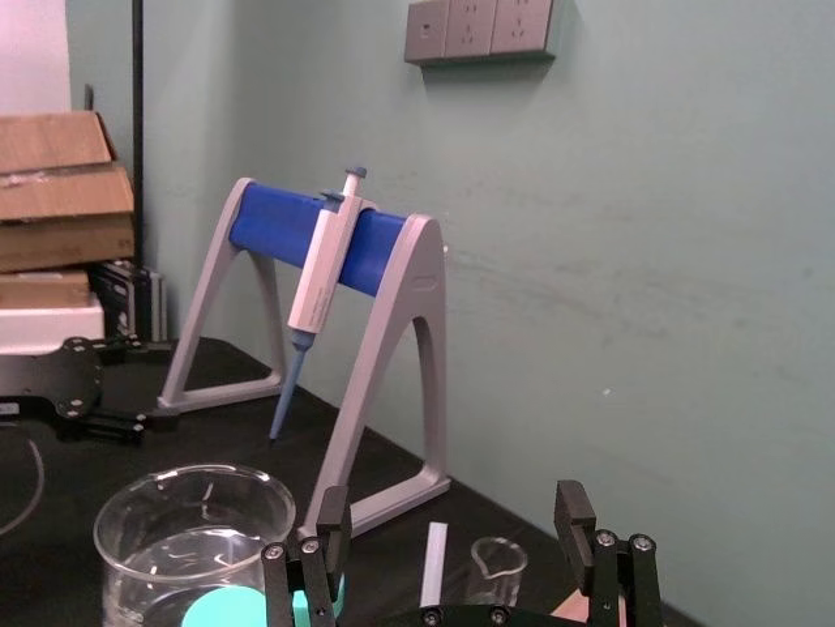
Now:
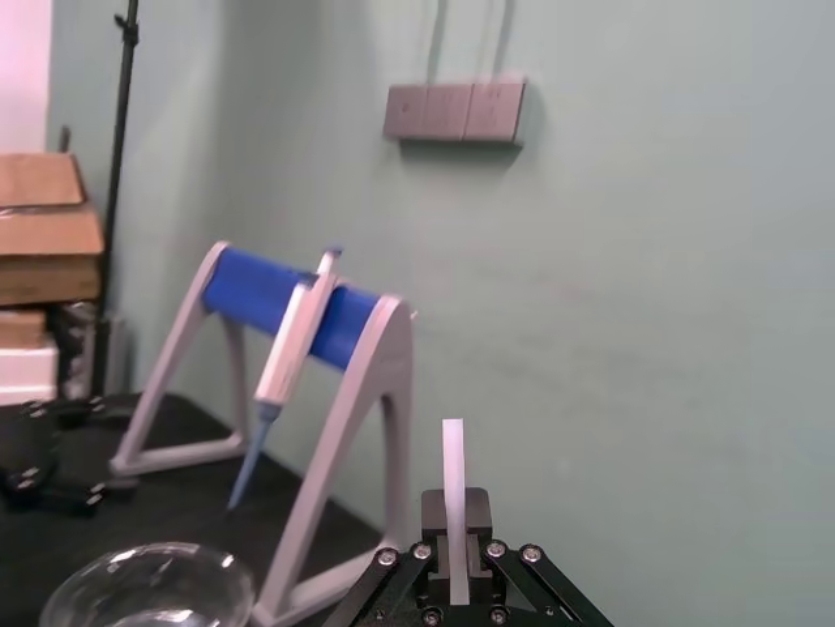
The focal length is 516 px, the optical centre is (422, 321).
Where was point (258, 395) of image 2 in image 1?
[291, 323]
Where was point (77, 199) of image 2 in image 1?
[106, 157]
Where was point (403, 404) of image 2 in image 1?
[438, 328]
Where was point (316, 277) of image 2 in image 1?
[341, 199]
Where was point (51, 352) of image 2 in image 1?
[98, 310]
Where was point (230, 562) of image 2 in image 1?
[269, 476]
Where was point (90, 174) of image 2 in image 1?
[116, 131]
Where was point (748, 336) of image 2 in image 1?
[807, 246]
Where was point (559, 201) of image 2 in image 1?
[595, 115]
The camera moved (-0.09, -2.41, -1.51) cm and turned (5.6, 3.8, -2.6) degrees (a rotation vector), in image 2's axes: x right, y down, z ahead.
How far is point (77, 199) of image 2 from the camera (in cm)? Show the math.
Same point in image 1: (106, 157)
Lens distortion: small
With the camera's turn undone = (106, 157) rotated by (-5.6, -3.8, 2.6) degrees = (74, 190)
Parallax in y = 190 − 199 = -9 px, too small to triangulate
Depth by eye ≈ 157.5 cm
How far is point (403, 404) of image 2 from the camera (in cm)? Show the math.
Same point in image 1: (438, 328)
Lens distortion: small
With the camera's turn undone = (438, 328) rotated by (-5.6, -3.8, 2.6) degrees = (402, 379)
Parallax in y = 379 − 404 = -25 px
Pixels from centre = 379 − 321 = 58 px
Depth = (focal length × move down − pixels from centre × move ahead) / parallax = (516 × (-2.41) − 58 × (-1.51)) / (-25) = (-1243.56 − (-87.58)) / (-25) = -1155.98 / (-25) = 46.2 cm
